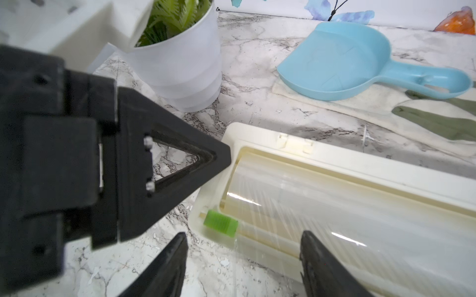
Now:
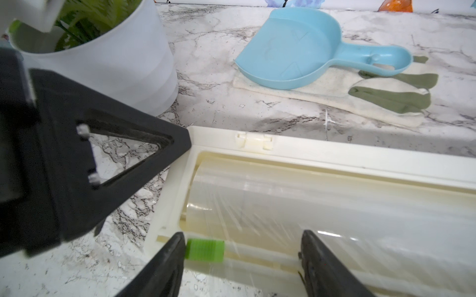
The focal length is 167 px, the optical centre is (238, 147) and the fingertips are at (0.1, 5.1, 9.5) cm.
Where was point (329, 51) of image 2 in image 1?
[375, 67]
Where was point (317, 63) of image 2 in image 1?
[361, 78]
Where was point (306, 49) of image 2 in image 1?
[350, 63]
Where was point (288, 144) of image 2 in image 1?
[328, 152]
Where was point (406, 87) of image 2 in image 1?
[460, 113]
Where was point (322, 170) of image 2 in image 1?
[363, 181]
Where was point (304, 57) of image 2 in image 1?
[347, 71]
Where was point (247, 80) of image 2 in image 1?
[286, 87]
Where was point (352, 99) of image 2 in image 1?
[396, 118]
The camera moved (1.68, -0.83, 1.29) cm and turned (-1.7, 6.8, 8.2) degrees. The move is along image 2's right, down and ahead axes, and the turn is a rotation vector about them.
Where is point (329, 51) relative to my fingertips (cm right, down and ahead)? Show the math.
Same point in image 1: (375, 67)
Lens distortion: small
Corrected for the turn = (375, 67) rotated by (1.7, -6.8, -8.2) degrees = (335, 51)
Disparity in x = 335 - 329 = 6 px, too small to triangulate
Depth ≈ 24.1 cm
Right of the camera ≈ 13.1 cm
Down from the camera ≈ -13.0 cm
From the fingertips = (right, down, depth) - fingertips = (13.1, -13.0, 24.1) - (0.1, 5.1, 9.5) = (13.0, -18.1, 14.6) cm
Between the fingers? no
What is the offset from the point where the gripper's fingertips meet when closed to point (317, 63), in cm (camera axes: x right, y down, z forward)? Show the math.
Same point in image 1: (361, 78)
Lens distortion: small
Corrected for the turn = (361, 78) rotated by (1.7, -6.8, -8.2) degrees = (324, 63)
Disparity in x = 324 - 317 = 7 px, too small to triangulate
Depth ≈ 24.1 cm
Right of the camera ≈ 11.4 cm
Down from the camera ≈ -11.3 cm
From the fingertips = (right, down, depth) - fingertips = (11.4, -11.3, 24.1) - (0.1, 5.1, 9.5) = (11.3, -16.4, 14.6) cm
Between the fingers? no
